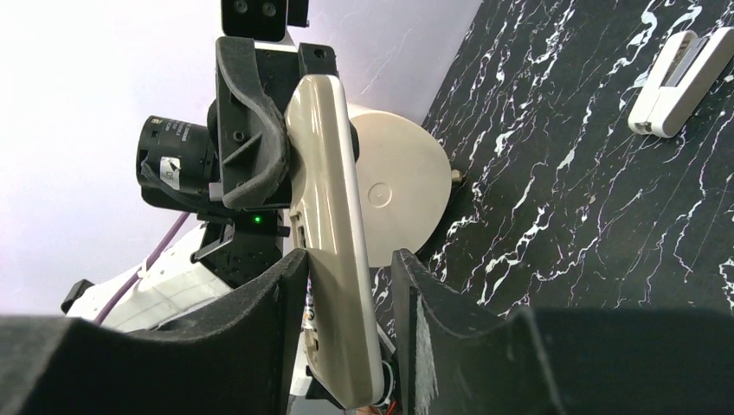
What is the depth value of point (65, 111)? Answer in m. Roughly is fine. 0.59
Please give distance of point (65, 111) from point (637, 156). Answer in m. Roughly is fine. 0.79
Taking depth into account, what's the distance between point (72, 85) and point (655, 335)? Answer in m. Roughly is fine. 0.77
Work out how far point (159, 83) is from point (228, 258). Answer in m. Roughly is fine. 0.46
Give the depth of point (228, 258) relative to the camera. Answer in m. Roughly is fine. 0.32
